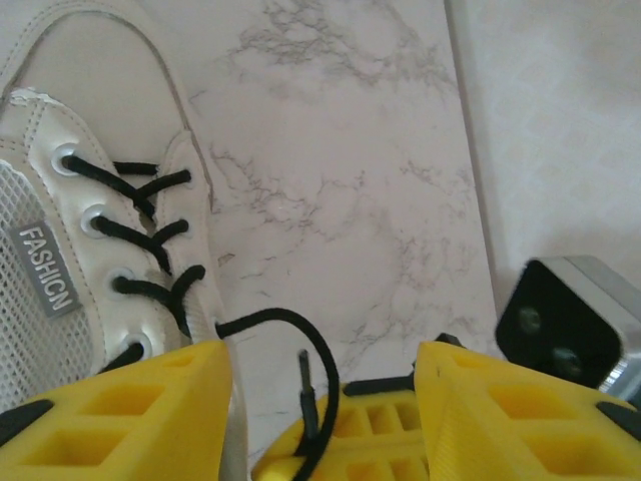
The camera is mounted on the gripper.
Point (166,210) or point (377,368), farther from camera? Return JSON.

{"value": "point (377,368)"}

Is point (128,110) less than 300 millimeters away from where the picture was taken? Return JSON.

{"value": true}

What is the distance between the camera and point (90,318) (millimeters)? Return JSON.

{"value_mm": 107}

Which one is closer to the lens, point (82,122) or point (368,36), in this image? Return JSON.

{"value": "point (82,122)"}

